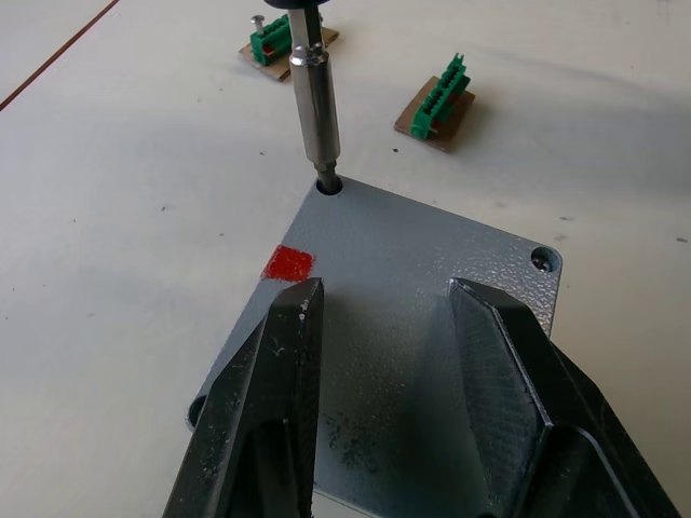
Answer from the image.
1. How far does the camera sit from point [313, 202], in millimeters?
117mm.
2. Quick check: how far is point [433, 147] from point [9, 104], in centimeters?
20.9cm.
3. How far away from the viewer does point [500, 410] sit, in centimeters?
7.1cm.
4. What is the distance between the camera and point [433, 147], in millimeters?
206mm.
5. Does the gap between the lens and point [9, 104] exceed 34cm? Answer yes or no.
No.
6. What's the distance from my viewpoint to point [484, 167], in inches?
8.0in.
